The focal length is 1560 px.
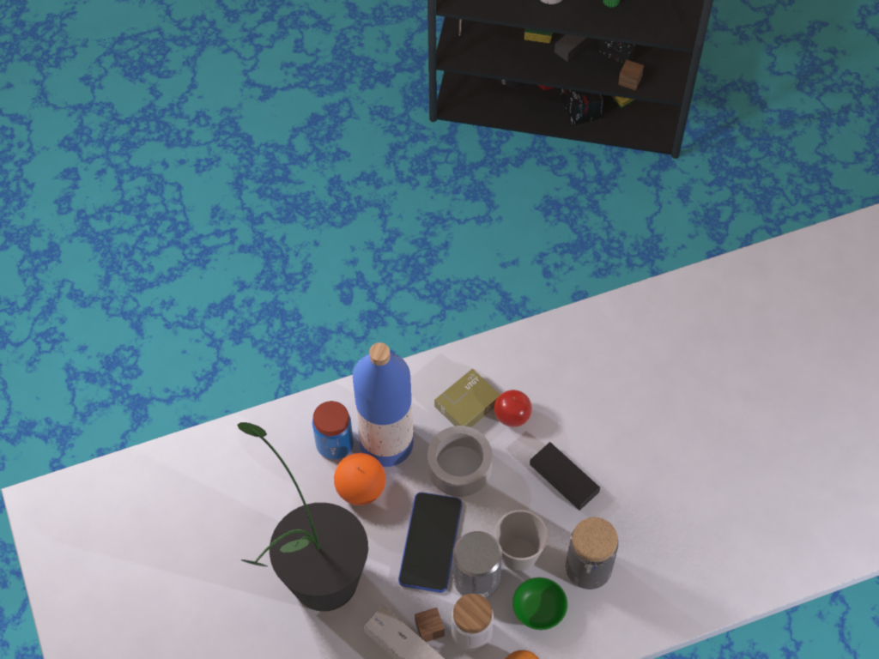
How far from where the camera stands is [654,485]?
252.3 centimetres

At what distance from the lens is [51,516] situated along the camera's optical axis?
2502mm

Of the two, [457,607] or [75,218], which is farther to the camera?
[75,218]

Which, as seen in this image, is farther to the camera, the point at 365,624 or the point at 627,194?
the point at 627,194

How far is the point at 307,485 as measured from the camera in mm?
2526

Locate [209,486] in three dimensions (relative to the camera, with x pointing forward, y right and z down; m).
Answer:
(2.525, -0.373, 0.255)

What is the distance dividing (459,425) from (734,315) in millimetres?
522

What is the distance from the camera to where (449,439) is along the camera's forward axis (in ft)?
8.297

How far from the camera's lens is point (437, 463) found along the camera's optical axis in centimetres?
249.1

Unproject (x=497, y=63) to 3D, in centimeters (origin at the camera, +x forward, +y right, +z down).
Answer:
(359.6, 13.3, -61.4)

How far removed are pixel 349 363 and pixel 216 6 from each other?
1088mm

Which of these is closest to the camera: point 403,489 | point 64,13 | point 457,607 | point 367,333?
point 457,607

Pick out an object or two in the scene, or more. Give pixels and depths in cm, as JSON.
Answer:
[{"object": "bottle", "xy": [384, 406], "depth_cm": 235.1}, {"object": "can", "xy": [477, 564], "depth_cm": 234.2}]

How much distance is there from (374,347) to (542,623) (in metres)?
0.507

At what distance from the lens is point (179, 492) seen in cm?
252.1

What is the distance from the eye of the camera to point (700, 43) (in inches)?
131.46

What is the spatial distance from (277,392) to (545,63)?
0.977 m

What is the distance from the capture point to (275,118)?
3769 millimetres
